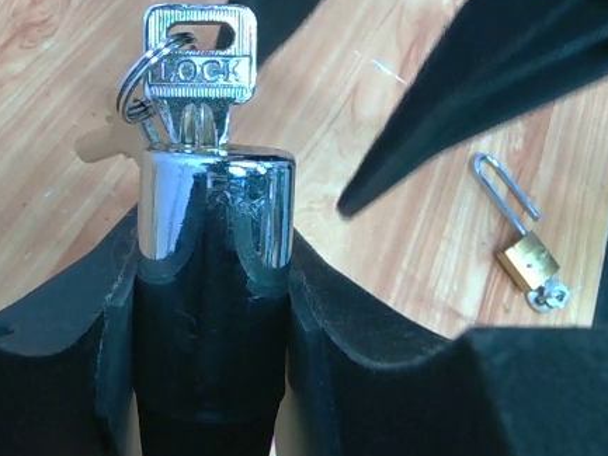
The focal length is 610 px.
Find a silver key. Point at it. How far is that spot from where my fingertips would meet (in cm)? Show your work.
Where the fingertips would meet: at (212, 222), depth ≈ 14.9 cm
Silver key: at (202, 80), depth ≈ 9.8 cm
Forward = object depth − fingertip depth = 9.8 − 14.9 = -5.1 cm
Right of the fingertips ≈ -0.1 cm
Down from the fingertips ≈ -2.9 cm
Distance = √(forward² + right² + down²) = √((-5.1)² + (-0.1)² + (-2.9)²) = 5.9 cm
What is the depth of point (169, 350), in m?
0.090
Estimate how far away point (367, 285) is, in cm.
32.4
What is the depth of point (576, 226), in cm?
38.1
